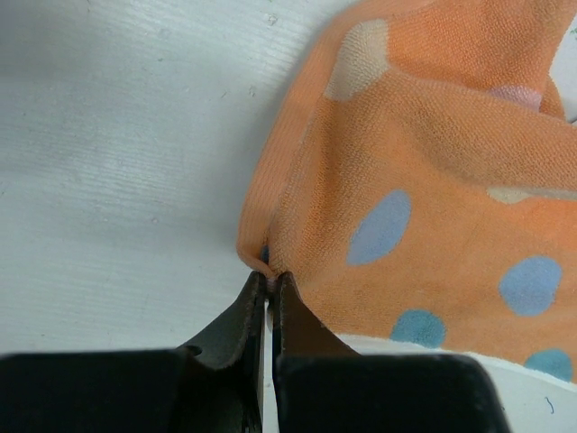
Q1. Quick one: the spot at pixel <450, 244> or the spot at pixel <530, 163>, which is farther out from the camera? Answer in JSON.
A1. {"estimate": "spot at pixel <450, 244>"}

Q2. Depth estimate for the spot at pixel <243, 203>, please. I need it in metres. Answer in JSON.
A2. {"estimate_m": 0.161}

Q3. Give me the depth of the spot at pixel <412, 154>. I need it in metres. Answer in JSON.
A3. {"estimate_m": 0.162}

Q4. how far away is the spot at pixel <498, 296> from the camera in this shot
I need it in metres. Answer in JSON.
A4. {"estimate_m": 0.219}

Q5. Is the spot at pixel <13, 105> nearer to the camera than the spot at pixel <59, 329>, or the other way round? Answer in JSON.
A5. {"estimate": "spot at pixel <13, 105>"}

